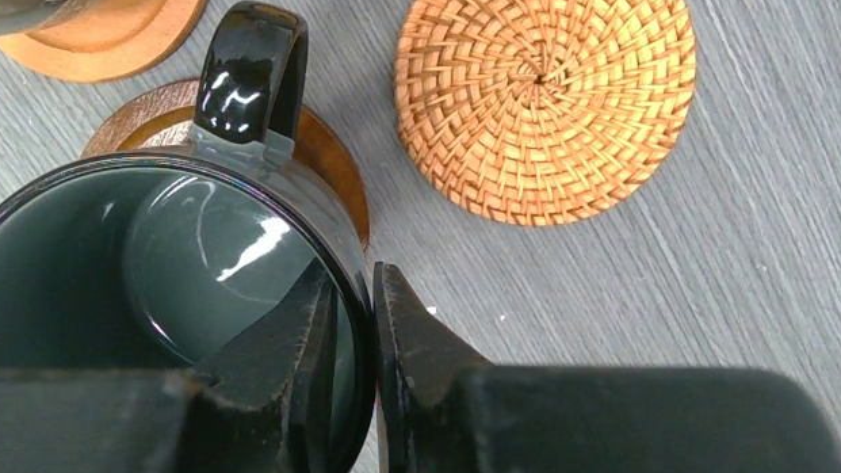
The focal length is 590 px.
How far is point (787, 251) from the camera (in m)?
0.228
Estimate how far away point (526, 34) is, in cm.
20.2
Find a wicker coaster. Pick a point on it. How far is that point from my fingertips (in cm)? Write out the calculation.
Where the fingertips would meet: at (351, 272), depth: about 14.9 cm
Wicker coaster: at (545, 53), depth: about 20.4 cm
Forward = object depth - fingertip depth = 20.4 - 14.9 = 5.5 cm
Right of the fingertips: about 6.6 cm
Down from the fingertips: about -7.0 cm
Total distance = sqrt(forward^2 + right^2 + down^2) = sqrt(5.5^2 + 6.6^2 + (-7.0)^2) = 11.1 cm
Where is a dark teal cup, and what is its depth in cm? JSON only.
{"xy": [151, 247], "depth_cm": 16.3}
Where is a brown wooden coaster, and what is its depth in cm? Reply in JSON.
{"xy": [99, 48], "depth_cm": 20.1}
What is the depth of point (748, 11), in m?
0.206
